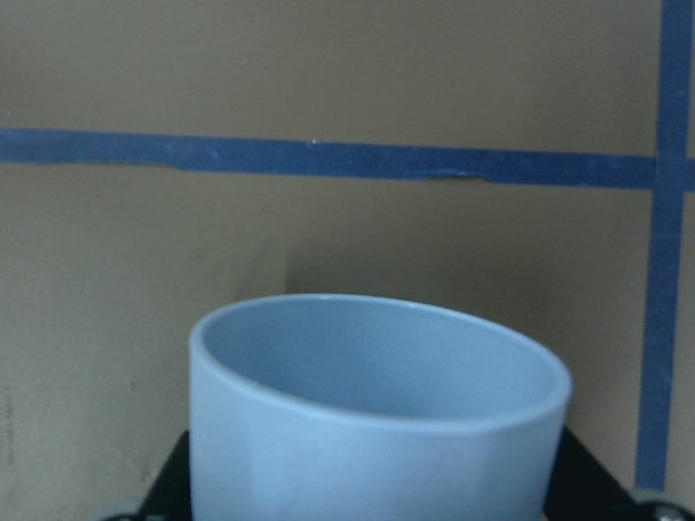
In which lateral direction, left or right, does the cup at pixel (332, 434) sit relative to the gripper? left
